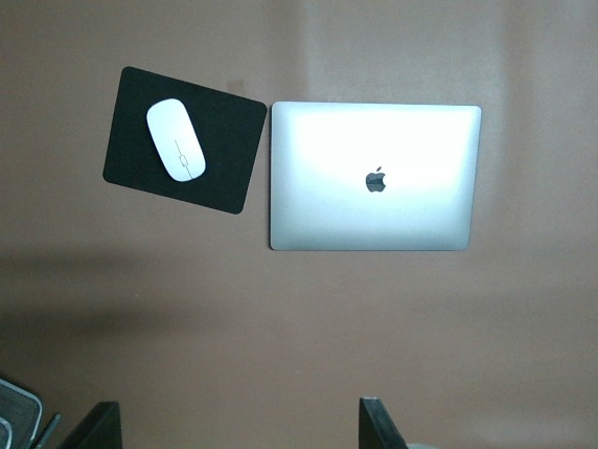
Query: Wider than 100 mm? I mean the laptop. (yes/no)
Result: Yes
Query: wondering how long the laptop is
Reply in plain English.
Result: 301 mm or so.
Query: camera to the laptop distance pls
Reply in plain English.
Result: Close to 590 mm.
